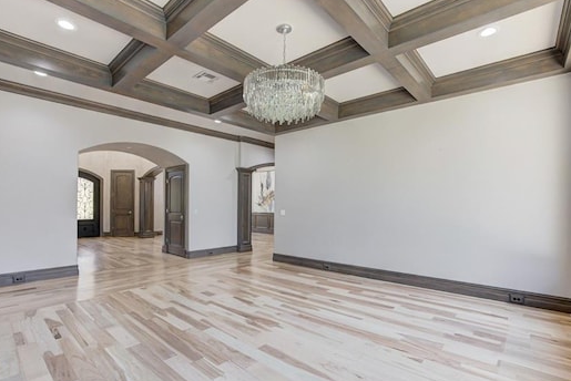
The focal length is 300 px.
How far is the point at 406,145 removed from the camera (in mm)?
5112

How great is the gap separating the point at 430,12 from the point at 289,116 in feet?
5.43

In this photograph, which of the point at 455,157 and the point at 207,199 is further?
the point at 207,199

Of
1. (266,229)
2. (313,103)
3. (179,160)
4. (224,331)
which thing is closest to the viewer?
(224,331)

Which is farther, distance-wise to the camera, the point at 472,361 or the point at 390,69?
the point at 390,69

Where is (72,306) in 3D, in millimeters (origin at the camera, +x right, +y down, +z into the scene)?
(-2622, 1430, 3575)

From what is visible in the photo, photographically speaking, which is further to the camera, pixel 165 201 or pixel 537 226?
pixel 165 201

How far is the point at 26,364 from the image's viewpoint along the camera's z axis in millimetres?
2223

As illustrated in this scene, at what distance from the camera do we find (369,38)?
3.11 m

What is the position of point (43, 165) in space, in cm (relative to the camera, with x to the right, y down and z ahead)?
(-398, -40, 489)

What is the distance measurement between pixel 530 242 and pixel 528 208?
0.43 meters

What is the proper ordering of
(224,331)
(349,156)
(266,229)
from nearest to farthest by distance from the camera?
(224,331) → (349,156) → (266,229)

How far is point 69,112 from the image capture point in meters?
5.20

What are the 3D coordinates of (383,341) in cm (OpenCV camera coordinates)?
(91, 142, 280)

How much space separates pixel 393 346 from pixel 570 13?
11.4 ft

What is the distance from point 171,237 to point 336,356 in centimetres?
621

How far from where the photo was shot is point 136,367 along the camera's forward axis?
7.34 ft

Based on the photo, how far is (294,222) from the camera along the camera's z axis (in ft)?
21.5

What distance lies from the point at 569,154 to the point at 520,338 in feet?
7.76

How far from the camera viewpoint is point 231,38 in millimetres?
3445

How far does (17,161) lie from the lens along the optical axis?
182 inches

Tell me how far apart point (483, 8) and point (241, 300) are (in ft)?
13.1

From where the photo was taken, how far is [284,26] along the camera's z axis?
3198 mm
